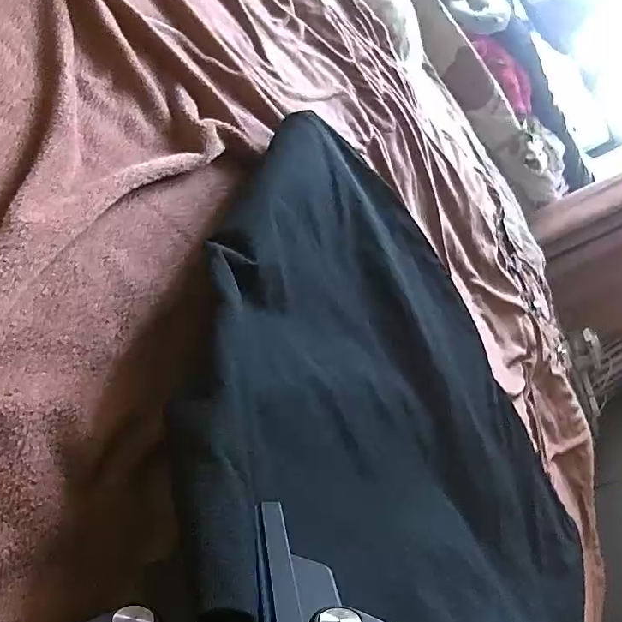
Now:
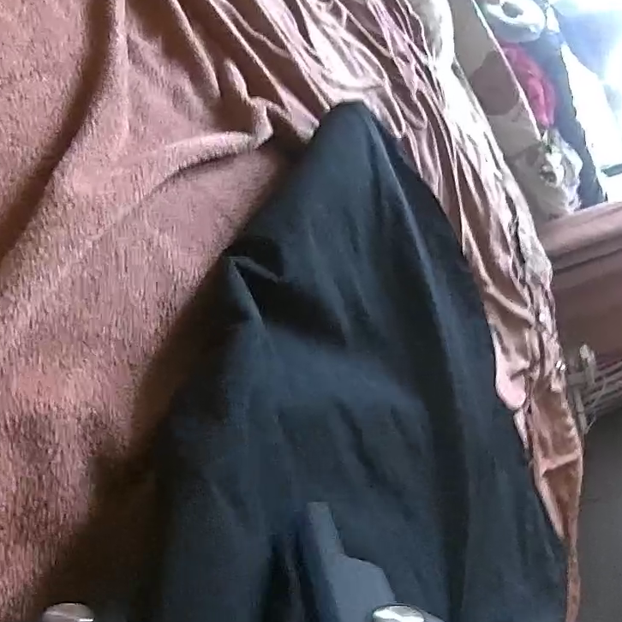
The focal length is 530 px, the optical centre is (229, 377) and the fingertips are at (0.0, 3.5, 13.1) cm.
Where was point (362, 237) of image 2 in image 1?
[326, 238]
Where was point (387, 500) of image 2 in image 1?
[379, 484]
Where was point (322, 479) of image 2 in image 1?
[306, 467]
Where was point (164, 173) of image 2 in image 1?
[115, 196]
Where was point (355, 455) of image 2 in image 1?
[341, 445]
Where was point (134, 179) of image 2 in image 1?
[85, 204]
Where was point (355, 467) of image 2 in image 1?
[341, 456]
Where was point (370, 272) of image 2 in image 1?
[337, 269]
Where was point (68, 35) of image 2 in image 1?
[20, 81]
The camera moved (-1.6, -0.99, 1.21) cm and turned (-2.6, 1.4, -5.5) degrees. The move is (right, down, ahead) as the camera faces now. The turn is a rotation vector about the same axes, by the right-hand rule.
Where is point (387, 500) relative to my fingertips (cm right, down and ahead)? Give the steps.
Same point in image 1: (379, 484)
Lens distortion: too large to triangulate
Depth ≈ 18.5 cm
Right of the camera ≈ 5.8 cm
Down from the camera ≈ 4.5 cm
From the fingertips = (right, down, depth) - fingertips = (5.8, 4.5, 18.5) - (0.0, 3.5, 13.1) = (5.8, 1.0, 5.4) cm
Between the fingers? no
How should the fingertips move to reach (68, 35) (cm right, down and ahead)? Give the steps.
Same point in image 1: (20, 81)
Lens distortion: too large to triangulate
Depth ≈ 13.9 cm
Right of the camera ≈ -5.2 cm
Down from the camera ≈ -11.0 cm
From the fingertips = (right, down, depth) - fingertips = (-5.2, -11.0, 13.9) - (0.0, 3.5, 13.1) = (-5.2, -14.5, 0.8) cm
Between the fingers? no
